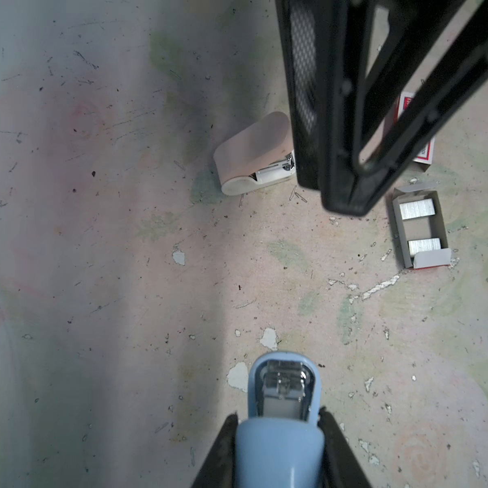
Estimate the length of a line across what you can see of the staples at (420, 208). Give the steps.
Actual span ≈ 2.6 cm
Endpoints: (400, 212), (434, 206)
Span in pixels = √((434 - 400)² + (212 - 206)²) = 35 px
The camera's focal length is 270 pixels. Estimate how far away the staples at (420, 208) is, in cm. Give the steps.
Depth = focal length × actual span / span in pixels = 270 × 2.6 / 35 = 20.1 cm
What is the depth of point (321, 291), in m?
0.213
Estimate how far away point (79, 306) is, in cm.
22.0
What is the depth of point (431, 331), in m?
0.207
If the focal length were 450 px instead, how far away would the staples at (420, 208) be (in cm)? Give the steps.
Depth = focal length × actual span / span in pixels = 450 × 2.6 / 35 = 33.4 cm
